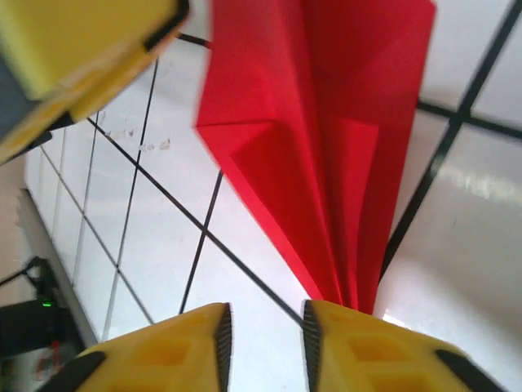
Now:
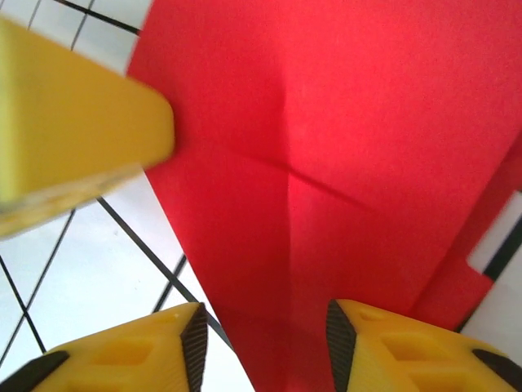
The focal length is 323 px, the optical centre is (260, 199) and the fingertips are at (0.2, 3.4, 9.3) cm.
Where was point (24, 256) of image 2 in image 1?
[108, 227]
